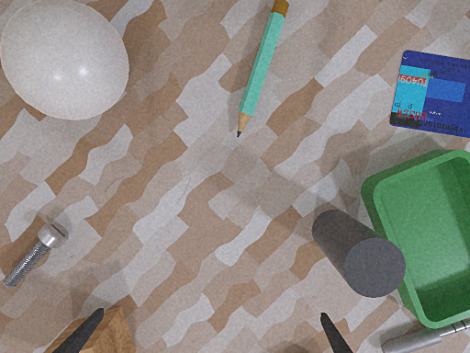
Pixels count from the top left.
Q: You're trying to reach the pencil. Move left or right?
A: Right
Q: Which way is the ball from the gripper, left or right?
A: Left
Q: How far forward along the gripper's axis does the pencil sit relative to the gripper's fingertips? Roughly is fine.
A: Approx. 9 centimeters
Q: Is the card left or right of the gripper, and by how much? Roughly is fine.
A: Right by 15 centimeters
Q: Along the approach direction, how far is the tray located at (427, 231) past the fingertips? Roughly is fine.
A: Approx. 9 centimeters
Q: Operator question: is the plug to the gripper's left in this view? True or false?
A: False
